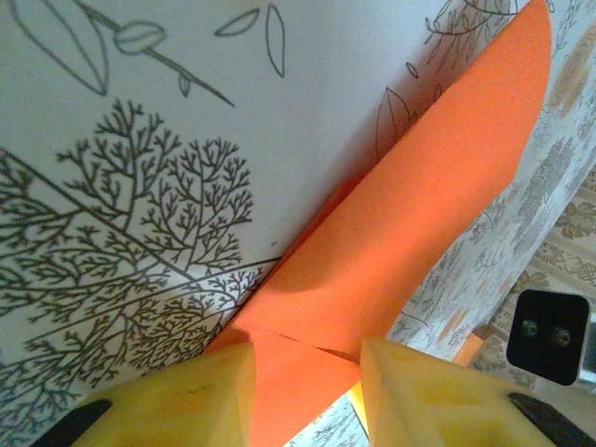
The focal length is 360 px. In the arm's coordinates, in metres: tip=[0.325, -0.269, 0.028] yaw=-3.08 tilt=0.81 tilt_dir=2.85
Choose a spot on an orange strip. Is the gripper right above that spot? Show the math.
Orange strip: pixel (340, 291)
Where the gripper would land: (280, 332)
Gap right in the image ≈ 0.021 m
Gap up in the image ≈ 0.002 m
Image right, in the arm's axes = (cos(yaw), sin(yaw)) = (cos(-3.08), sin(-3.08)) = (-0.998, -0.062)
Image up, in the arm's axes = (-sin(yaw), cos(yaw)) = (0.062, -0.998)
Move = gap right * image right + gap up * image up = 0.021 * (-0.998, -0.062) + 0.002 * (0.062, -0.998) = (-0.021, -0.003) m
Target = tip + move = (0.325, -0.269) + (-0.021, -0.003) = (0.304, -0.272) m
Distance to move = sqrt((-0.021)^2 + (-0.003)^2) = 0.021 m
Lined up (within 0.02 m)? 0.021 >= 0.02, so no
